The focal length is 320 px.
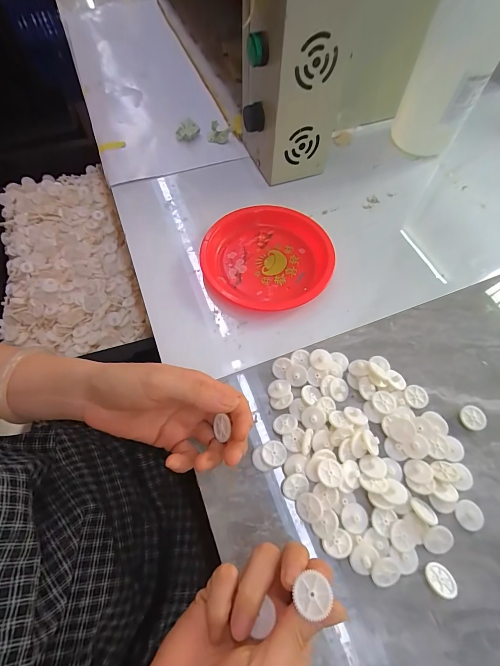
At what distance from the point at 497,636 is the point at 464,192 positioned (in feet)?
1.598

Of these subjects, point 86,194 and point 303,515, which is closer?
point 303,515

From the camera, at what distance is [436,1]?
1.248 ft

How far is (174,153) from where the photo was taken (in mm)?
532

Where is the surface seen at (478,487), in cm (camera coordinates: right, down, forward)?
(19.6, 13.3, 27.3)

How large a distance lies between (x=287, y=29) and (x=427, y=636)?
50.3 cm

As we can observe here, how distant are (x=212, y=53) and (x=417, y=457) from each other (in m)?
0.789

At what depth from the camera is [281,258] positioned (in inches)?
15.24

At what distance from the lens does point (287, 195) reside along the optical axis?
0.451 meters

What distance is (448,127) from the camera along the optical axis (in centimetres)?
44.0

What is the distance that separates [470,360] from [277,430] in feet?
0.712

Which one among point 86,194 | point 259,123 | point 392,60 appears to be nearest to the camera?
point 259,123

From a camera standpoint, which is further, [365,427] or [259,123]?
[259,123]

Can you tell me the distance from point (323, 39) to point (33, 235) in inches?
21.30

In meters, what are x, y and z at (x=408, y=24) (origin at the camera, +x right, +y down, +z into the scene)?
(0.200, -0.389, 0.400)

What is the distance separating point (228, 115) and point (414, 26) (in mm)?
272

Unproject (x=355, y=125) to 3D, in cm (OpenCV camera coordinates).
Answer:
(17.0, -33.5, 51.3)

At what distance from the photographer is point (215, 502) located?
0.266 meters

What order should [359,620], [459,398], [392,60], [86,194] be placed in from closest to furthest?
[359,620] < [459,398] < [392,60] < [86,194]

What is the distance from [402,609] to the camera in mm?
234

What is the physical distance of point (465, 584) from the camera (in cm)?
24.1

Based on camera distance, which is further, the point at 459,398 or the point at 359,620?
the point at 459,398

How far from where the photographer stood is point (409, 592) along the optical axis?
239 mm
